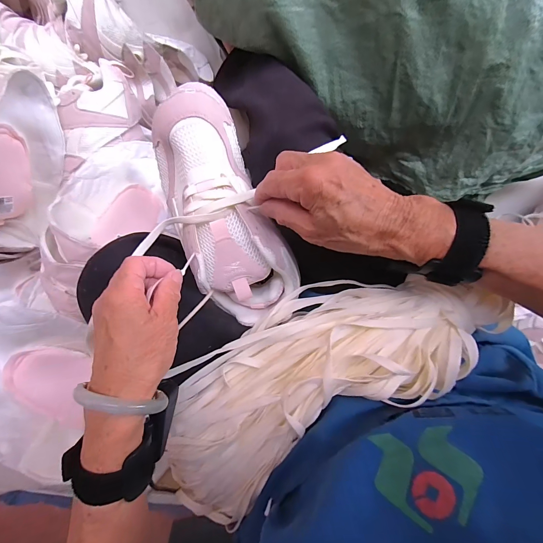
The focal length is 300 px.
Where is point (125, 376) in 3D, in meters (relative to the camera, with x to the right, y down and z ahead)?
(-0.101, 0.071, 0.193)

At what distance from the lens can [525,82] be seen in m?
0.437

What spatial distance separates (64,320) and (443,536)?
1.202ft

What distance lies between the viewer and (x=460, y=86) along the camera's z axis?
17.36 inches

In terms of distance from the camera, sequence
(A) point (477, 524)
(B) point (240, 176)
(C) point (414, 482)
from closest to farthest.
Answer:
(A) point (477, 524)
(C) point (414, 482)
(B) point (240, 176)

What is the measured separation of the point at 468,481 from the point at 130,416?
219 millimetres

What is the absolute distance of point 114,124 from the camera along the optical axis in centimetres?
43.2

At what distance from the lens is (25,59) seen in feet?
1.373

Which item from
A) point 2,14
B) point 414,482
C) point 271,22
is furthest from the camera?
point 2,14

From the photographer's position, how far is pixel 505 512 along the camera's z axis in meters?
0.180

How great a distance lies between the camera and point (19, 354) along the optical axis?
307 millimetres

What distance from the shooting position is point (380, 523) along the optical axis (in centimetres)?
20.2

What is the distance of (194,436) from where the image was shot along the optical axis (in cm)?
29.9

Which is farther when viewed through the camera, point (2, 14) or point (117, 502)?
point (2, 14)

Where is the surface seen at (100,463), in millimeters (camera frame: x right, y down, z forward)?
(-114, 127, 186)

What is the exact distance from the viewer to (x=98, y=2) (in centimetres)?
44.7

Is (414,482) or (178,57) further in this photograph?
(178,57)

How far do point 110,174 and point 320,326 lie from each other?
0.361 metres

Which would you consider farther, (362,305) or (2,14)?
(2,14)

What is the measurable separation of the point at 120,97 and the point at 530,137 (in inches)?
24.45

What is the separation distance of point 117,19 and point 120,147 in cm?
22.9

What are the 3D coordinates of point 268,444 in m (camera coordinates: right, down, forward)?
(-0.006, 0.168, 0.290)

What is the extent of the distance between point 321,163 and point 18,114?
1.338ft
